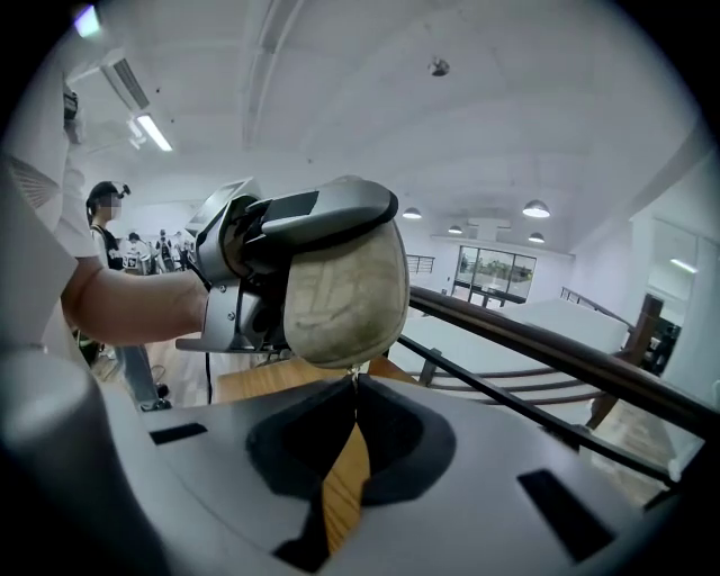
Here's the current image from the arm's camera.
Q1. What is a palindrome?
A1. It is a word or phrase that reads the same forwards and backwards, such as "level".

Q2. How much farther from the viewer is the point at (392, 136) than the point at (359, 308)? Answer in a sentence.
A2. Relative to the point at (359, 308), the point at (392, 136) is further back by 2.53 m.

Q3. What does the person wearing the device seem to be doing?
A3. Holding up a pale, rounded object

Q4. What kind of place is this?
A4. A bright indoor room with white walls

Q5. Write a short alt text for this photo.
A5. A fisheye view of an arm wearing a grey gripper device that holds a pale, rounded object in a bright room with dark railings.

